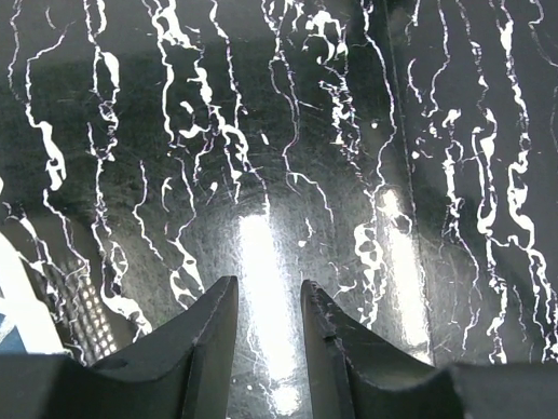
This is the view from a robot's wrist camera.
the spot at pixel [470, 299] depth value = 41.0 centimeters
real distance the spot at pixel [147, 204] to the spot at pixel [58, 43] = 13.9 centimeters
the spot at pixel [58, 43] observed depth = 32.6 centimeters
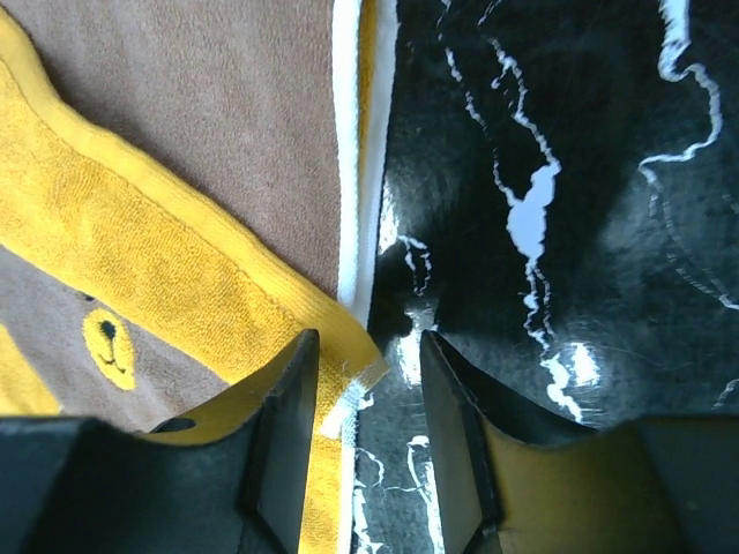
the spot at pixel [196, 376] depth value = 20.8 centimeters
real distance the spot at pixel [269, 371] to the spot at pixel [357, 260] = 5.9 centimeters
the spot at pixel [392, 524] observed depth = 20.2 centimeters
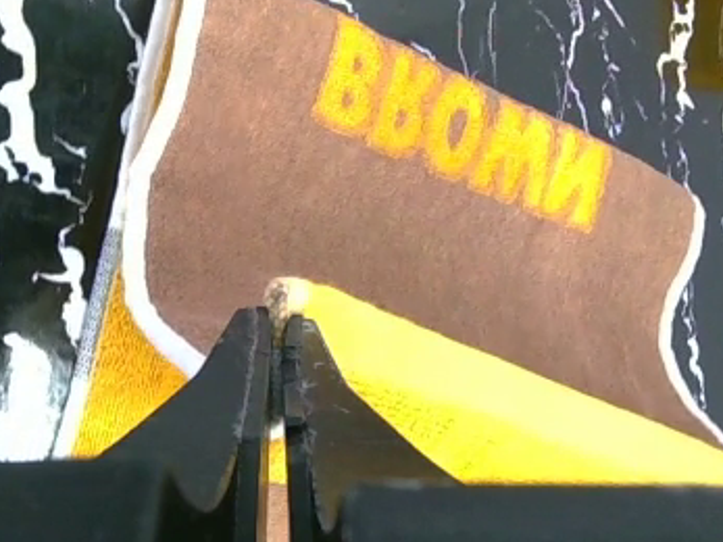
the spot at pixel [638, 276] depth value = 36.4 centimeters
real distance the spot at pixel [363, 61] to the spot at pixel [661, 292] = 17.6 centimeters
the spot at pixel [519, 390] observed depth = 19.3 centimeters
